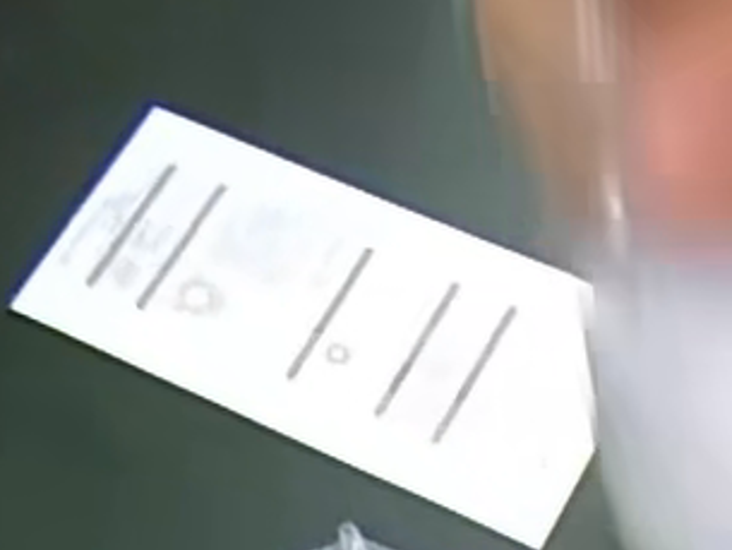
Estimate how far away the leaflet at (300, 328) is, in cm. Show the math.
Endpoints: (71, 213), (593, 450)
Physical size: about 11.4 cm
Size in the image = sqrt((593 - 71)^2 + (450 - 213)^2) = 573 px
Focal length: about 1660 px
Depth = focal length * physical size / size in the image = 1660 * 11.4 / 573 = 33.0 cm
